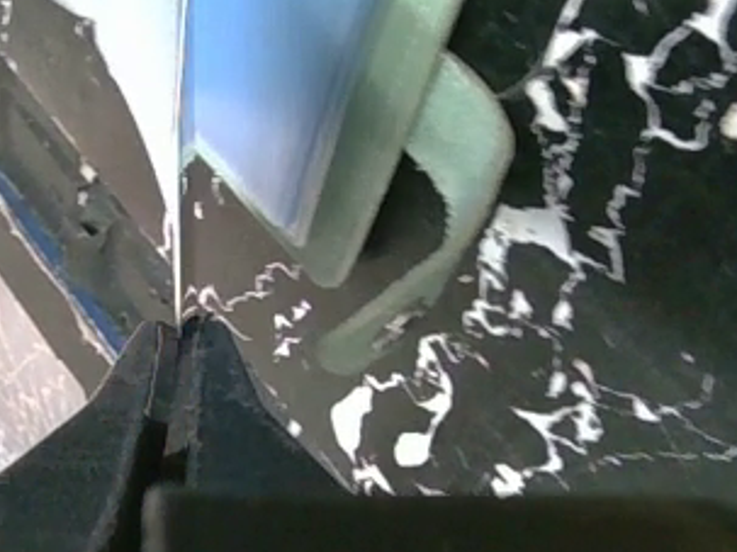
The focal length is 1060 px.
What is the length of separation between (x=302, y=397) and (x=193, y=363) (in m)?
0.127

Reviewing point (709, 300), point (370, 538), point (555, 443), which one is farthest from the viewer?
point (555, 443)

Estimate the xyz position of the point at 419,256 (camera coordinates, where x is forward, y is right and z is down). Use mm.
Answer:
(186, 8, -4)

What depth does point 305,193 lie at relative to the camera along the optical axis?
0.190 m

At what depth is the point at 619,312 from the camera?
0.518 ft

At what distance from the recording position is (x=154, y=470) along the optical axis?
0.089 meters

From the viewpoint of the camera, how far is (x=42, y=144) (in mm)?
308

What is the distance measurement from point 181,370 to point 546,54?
6.6 cm

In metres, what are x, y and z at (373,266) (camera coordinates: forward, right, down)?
(0.199, 0.000, -0.002)

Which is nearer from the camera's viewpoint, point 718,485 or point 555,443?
point 718,485

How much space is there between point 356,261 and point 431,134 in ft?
0.139

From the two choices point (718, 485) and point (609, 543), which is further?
point (718, 485)

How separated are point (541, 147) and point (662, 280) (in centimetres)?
2.5

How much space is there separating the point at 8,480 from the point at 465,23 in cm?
9.7

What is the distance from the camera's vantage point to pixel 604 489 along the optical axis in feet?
0.592

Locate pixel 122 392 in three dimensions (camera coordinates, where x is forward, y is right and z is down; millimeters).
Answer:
(108, -26, 12)

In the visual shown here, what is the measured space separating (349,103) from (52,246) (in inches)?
7.71

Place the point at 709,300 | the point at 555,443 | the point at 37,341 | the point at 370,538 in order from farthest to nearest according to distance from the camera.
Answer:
the point at 37,341 → the point at 555,443 → the point at 709,300 → the point at 370,538

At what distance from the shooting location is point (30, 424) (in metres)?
0.471

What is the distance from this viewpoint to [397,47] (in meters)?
0.156

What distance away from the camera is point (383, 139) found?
170mm

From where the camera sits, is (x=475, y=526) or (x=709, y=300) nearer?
(x=475, y=526)

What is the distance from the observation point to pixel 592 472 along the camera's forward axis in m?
0.180
